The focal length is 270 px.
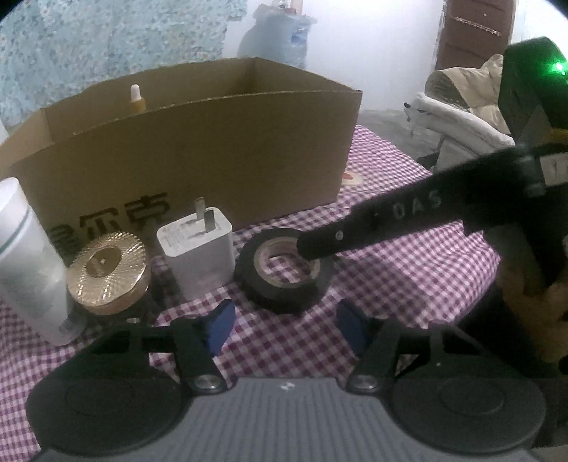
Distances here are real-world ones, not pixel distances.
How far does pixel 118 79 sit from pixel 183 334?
1.112 feet

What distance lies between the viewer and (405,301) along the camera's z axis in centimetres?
18.5

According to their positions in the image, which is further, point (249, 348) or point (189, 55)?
point (189, 55)

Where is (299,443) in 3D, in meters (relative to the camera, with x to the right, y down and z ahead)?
(0.003, 0.039, 0.041)

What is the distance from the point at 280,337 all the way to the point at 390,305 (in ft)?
0.278

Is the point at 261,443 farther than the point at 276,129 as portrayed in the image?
No

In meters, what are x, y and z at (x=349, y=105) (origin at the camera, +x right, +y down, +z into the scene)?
(0.052, -0.112, 0.187)

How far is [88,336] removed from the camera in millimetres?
146

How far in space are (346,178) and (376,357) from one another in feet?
0.843

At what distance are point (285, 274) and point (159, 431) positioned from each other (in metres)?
0.155

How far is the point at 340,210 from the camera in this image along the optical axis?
0.253 meters

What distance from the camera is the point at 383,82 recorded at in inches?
73.20

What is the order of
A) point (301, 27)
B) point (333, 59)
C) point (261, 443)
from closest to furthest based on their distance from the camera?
point (261, 443) < point (301, 27) < point (333, 59)

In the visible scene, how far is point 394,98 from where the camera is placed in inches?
81.05

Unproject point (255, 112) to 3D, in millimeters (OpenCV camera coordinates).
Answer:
(-19, -86, 157)

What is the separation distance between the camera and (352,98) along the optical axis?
0.605ft

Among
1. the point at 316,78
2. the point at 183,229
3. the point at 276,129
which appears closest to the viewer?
the point at 183,229

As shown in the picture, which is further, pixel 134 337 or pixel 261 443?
pixel 134 337

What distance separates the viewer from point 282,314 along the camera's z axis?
0.173 m

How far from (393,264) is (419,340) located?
13.8 centimetres

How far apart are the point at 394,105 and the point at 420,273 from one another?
253.0 centimetres

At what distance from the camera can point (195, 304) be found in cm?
17.0

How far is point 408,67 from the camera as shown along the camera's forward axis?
6.094 feet
